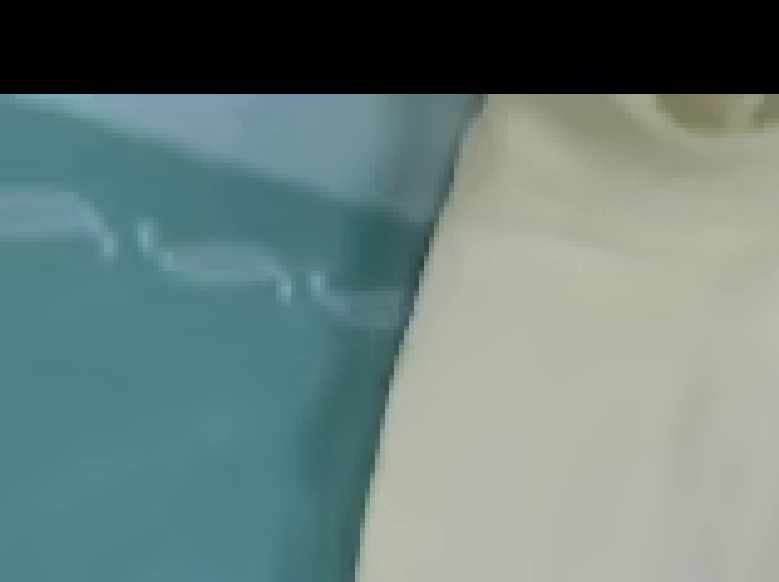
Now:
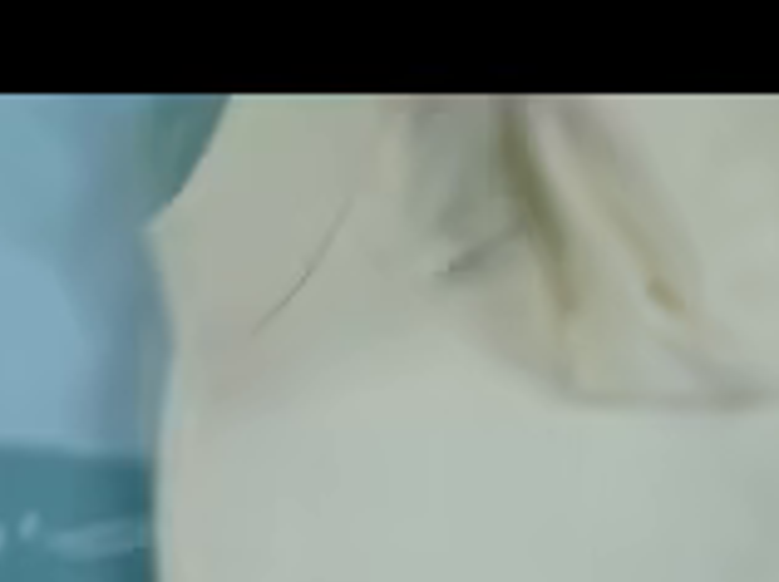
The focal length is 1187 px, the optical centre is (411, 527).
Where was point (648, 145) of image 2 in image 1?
out of view
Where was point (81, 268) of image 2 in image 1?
out of view
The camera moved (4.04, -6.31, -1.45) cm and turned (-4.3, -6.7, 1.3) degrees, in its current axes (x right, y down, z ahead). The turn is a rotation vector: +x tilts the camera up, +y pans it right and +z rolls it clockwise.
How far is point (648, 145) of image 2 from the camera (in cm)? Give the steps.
Match in image 1: out of view, so can't triangulate
Estimated depth ≈ 22.7 cm
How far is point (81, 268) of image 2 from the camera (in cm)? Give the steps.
Match in image 1: out of view, so can't triangulate
Estimated depth ≈ 19.5 cm
